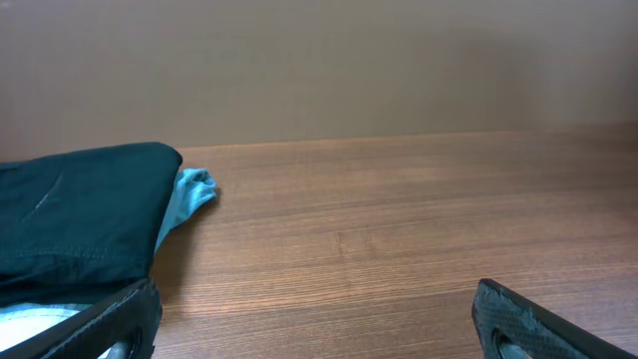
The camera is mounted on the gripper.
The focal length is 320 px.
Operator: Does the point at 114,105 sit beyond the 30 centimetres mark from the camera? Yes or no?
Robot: Yes
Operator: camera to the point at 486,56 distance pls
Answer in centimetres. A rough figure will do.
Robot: 57 centimetres from the camera.
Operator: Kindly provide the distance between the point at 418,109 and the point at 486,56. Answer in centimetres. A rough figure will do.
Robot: About 15 centimetres.
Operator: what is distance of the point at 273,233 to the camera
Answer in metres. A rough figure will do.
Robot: Maybe 0.38 metres.
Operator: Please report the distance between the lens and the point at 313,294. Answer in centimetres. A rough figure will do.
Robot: That's 30 centimetres.
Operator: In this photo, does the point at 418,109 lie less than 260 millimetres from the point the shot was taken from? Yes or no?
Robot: No
